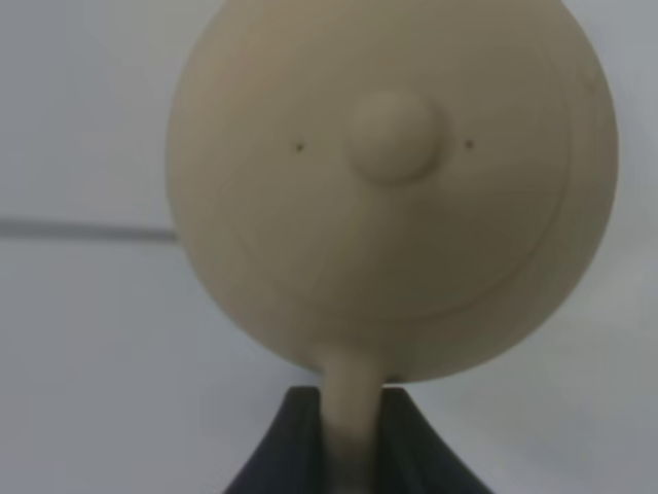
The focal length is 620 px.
> Is it the point at (627, 207) or the point at (100, 395) that's farther from the camera?
The point at (100, 395)
> Tell me the distance between the camera and the point at (90, 109). (in mm) Roughly is fine.
257 mm
> Need depth of the point at (160, 432) from the camera. (in mm) Roughly is fine.
269 mm
